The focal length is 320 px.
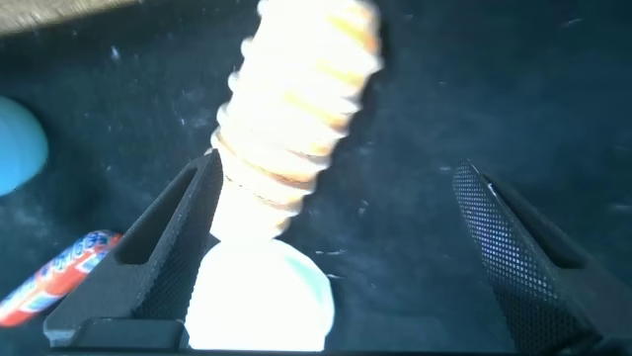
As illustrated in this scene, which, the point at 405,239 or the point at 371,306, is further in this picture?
the point at 371,306

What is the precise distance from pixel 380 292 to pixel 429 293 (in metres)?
0.03

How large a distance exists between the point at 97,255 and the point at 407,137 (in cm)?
22.7

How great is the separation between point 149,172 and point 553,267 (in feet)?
0.76

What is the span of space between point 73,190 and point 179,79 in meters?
0.14

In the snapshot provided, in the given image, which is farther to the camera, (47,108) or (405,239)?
(47,108)

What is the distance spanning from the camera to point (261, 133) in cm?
15.4

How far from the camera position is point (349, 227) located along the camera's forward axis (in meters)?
0.20

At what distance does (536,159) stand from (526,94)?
0.04 m

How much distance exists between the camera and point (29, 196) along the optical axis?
261 mm

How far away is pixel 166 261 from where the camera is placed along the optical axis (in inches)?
3.23

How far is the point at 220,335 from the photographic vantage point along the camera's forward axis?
0.23m

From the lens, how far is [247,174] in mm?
163

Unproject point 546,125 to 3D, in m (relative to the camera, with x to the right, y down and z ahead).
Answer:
(0.116, -0.028, 0.158)

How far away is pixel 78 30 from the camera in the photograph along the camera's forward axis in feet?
0.65

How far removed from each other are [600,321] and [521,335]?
23mm

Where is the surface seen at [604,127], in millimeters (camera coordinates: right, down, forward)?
(140, -26, 153)

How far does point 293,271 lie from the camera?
8.66 inches

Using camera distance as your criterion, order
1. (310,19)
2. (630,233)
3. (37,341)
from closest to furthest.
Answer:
(310,19) < (630,233) < (37,341)

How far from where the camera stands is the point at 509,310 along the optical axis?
0.297ft

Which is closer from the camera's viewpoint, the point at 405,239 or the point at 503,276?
the point at 503,276

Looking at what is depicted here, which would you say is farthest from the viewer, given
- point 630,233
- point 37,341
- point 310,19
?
point 37,341

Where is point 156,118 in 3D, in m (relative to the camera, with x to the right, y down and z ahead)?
(-0.103, -0.042, 0.209)
